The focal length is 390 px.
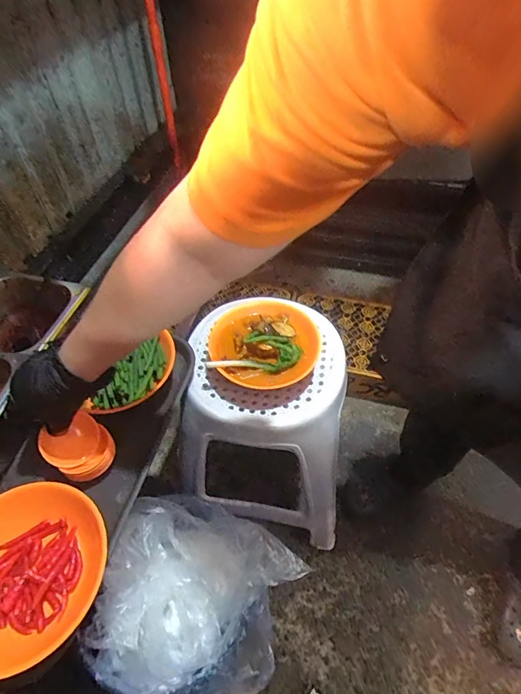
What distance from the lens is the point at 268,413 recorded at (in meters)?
0.589

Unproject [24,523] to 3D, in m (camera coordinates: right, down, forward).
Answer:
(-0.283, 0.212, 0.469)

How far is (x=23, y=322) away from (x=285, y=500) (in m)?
0.712

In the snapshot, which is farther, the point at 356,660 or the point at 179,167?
the point at 179,167

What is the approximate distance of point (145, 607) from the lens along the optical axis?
21.78 inches

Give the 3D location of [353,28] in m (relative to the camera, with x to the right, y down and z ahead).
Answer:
(0.040, -0.136, 0.167)

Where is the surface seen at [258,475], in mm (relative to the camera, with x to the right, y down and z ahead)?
(-5, 336, 1022)

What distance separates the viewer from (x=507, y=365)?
0.520 m

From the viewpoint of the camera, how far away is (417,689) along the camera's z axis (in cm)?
74.4

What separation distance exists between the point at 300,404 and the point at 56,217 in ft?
2.202

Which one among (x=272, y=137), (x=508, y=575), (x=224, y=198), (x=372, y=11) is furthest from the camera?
(x=508, y=575)

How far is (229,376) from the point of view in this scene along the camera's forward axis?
0.587 m

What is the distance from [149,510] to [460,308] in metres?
0.528

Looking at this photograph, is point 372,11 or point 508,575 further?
point 508,575

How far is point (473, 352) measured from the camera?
1.758ft

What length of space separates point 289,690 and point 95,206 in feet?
3.628

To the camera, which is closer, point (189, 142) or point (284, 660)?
point (284, 660)

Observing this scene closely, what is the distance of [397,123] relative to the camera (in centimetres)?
19.6

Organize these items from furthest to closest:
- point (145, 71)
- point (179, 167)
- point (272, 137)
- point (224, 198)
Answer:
1. point (179, 167)
2. point (145, 71)
3. point (224, 198)
4. point (272, 137)

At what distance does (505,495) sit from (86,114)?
4.334 ft

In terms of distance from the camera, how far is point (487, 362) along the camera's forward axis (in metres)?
0.534

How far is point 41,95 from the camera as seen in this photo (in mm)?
741

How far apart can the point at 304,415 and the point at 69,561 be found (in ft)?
1.139
